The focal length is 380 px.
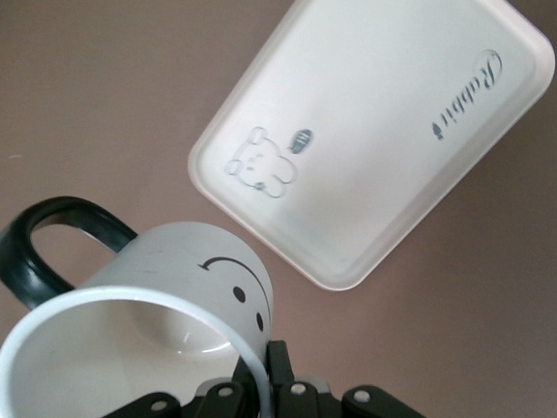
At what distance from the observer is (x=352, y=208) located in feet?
1.252

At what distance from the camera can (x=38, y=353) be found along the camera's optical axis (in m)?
0.145

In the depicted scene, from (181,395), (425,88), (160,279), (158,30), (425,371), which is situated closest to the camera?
(160,279)

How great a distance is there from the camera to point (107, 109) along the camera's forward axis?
0.404 m

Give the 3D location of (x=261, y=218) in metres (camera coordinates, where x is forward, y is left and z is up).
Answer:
(0.400, 0.018, -0.010)

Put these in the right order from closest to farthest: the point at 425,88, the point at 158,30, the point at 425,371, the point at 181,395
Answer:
the point at 181,395
the point at 425,88
the point at 158,30
the point at 425,371

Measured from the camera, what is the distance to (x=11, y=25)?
0.402 metres

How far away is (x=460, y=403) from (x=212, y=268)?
40.6 centimetres

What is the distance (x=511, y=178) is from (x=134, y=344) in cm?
35.1

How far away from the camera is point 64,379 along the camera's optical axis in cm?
15.8

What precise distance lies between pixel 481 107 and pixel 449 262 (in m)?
0.154

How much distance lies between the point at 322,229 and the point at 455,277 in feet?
0.483

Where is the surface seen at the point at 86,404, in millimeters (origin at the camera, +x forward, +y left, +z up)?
(161, 83, -85)

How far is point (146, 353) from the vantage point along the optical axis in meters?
0.195

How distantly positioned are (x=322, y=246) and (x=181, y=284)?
281mm

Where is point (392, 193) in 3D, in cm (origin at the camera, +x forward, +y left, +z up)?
(37.2, -11.4, 1.6)

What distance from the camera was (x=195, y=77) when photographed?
0.381 meters

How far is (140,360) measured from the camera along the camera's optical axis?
0.190 metres

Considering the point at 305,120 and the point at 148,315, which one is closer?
the point at 148,315

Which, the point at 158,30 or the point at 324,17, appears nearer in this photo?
the point at 324,17

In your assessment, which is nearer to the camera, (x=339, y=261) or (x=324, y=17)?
(x=324, y=17)

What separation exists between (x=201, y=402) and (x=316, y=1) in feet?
1.137

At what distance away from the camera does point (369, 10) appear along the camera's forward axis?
34.1cm
